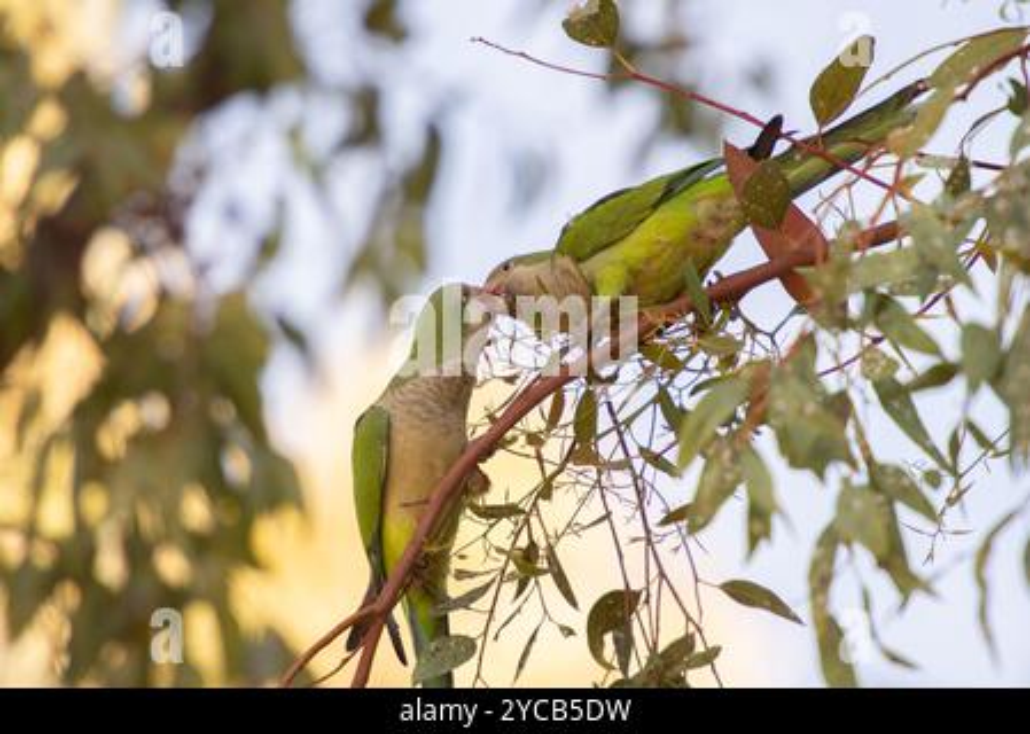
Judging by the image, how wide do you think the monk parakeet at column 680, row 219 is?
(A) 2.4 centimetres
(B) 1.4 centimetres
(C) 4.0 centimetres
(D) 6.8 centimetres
D
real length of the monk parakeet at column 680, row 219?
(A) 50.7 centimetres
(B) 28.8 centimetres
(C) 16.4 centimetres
B
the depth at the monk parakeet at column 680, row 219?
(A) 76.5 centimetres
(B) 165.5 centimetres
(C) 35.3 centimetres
B
